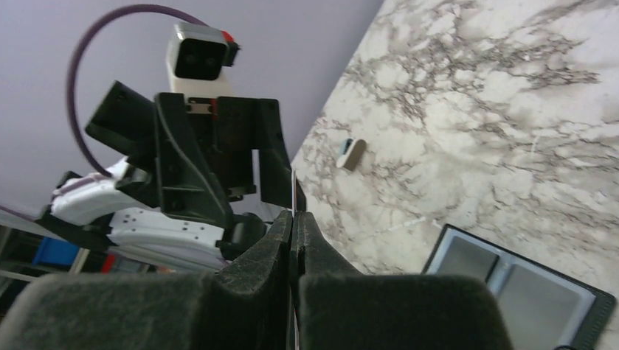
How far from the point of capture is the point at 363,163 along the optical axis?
0.56 meters

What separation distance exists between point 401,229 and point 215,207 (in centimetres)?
28.3

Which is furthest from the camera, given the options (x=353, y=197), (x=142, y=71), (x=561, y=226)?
(x=142, y=71)

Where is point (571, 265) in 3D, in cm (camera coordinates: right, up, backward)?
(21.5, -7.5, -25.8)

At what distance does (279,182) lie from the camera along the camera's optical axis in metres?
0.28

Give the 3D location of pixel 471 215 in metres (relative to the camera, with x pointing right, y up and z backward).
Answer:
(0.179, -0.045, -0.350)

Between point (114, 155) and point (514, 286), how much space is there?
2.591 feet

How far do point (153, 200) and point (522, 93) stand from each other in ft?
1.49

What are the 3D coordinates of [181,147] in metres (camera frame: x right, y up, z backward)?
(-0.096, 0.021, -0.241)

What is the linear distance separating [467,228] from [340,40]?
604 millimetres

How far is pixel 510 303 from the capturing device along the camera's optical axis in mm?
274

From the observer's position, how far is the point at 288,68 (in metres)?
0.78

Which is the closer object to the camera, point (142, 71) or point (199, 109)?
point (199, 109)

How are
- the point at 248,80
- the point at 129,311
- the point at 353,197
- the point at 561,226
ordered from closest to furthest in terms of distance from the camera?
1. the point at 129,311
2. the point at 561,226
3. the point at 353,197
4. the point at 248,80

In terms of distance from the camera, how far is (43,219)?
47.7cm

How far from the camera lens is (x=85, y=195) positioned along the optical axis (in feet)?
1.47

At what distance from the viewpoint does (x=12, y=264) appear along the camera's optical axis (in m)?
1.89

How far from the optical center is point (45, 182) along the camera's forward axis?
0.73 meters

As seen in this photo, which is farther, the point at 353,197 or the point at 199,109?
the point at 353,197

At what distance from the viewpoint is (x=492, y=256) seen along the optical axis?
302 mm

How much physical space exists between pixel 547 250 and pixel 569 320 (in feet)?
0.20

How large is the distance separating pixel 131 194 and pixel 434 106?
42.9 centimetres

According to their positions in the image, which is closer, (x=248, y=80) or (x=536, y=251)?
(x=536, y=251)
